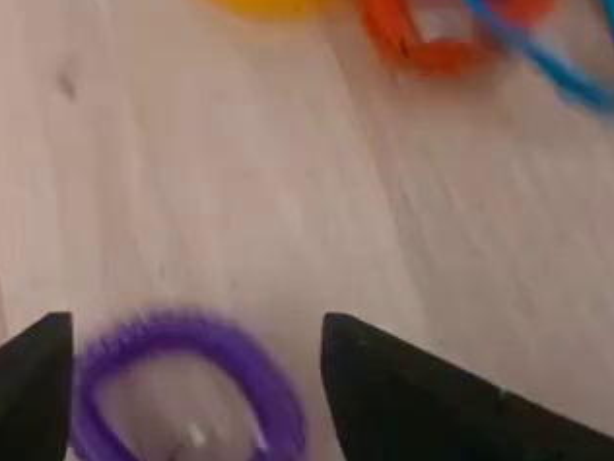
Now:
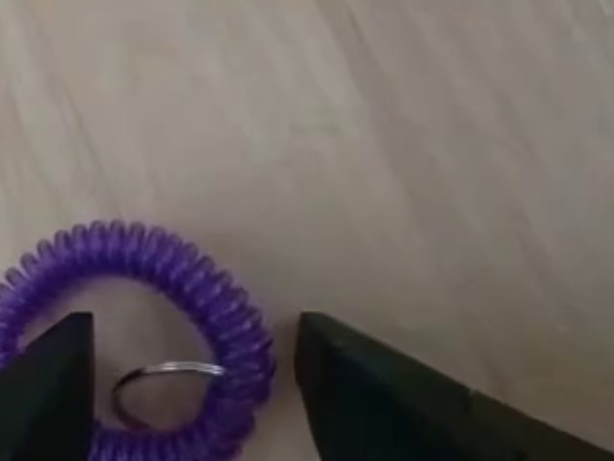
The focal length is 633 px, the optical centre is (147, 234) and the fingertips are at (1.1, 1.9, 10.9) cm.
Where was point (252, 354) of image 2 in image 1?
[290, 430]
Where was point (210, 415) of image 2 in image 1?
out of view
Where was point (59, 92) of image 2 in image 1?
[161, 196]
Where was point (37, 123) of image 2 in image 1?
[140, 217]
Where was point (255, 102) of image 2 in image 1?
[314, 225]
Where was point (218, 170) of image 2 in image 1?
[279, 270]
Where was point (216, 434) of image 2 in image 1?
out of view
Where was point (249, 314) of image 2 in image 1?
[292, 398]
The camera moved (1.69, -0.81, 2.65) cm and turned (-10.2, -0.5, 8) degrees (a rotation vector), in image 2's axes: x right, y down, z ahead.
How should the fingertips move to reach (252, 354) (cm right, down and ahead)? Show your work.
Same point in image 1: (290, 430)
Lens distortion: small
Without the rotation = (290, 430) rotated by (10.2, 0.5, -8) degrees = (308, 291)
Shift in y = 291 − 354 = -63 px
Pixels from centre = 291 − 234 = 57 px
Depth = (focal length × move down − pixels from centre × move ahead) / shift = (633 × (-0.81) − 57 × 2.65) / (-63) = (-512.73 − 151.05) / (-63) = -663.78 / (-63) = 10.5 cm
Right of the camera = (x − centre x) × depth / focal length = (252 − 147) × 10.5 / 633 = 1.7 cm
Down from the camera = (y − centre y) × depth / focal length = (354 − 234) × 10.5 / 633 = 2.0 cm
From the fingertips = (right, down, depth) − fingertips = (1.7, 2.0, 10.5) − (1.1, 1.9, 10.9) = (0.6, 0.1, -0.4) cm
Is that point where the fingertips would close? yes
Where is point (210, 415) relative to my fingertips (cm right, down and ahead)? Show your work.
Same point in image 1: out of view, so can't triangulate
Estimated depth ≈ 9.8 cm
Right of the camera = (x − centre x) × depth / focal length = (210 − 147) × 9.8 / 633 = 1.0 cm
Down from the camera = (y − centre y) × depth / focal length = (415 − 234) × 9.8 / 633 = 2.8 cm
From the fingertips = (right, down, depth) − fingertips = (1.0, 2.8, 9.8) − (1.1, 1.9, 10.9) = (-0.1, 0.9, -1.1) cm
Is that point where the fingertips would close? yes
